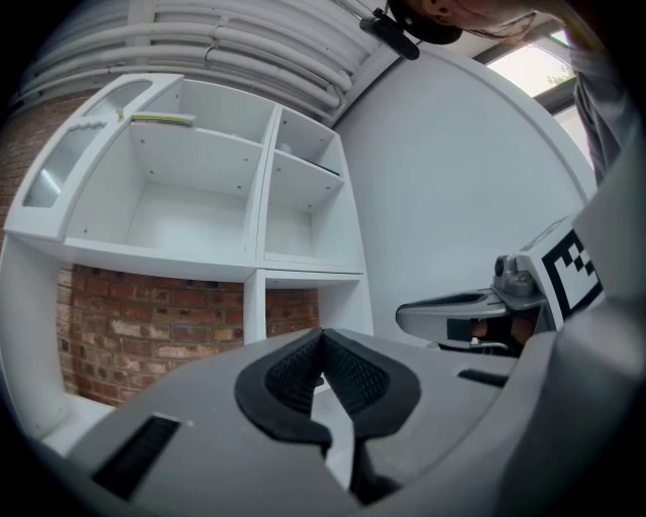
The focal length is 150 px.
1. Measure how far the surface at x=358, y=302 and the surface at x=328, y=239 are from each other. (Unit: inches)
It comes to 9.8 inches.
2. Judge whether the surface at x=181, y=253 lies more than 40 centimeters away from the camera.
no
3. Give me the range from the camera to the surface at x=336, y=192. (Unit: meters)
It's about 0.545 meters away.
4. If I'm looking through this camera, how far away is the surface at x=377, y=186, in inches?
Maybe 32.1 inches.
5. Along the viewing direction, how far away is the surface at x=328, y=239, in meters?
Its depth is about 0.553 meters.
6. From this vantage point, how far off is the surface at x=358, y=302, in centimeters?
Its depth is about 42.1 centimeters.
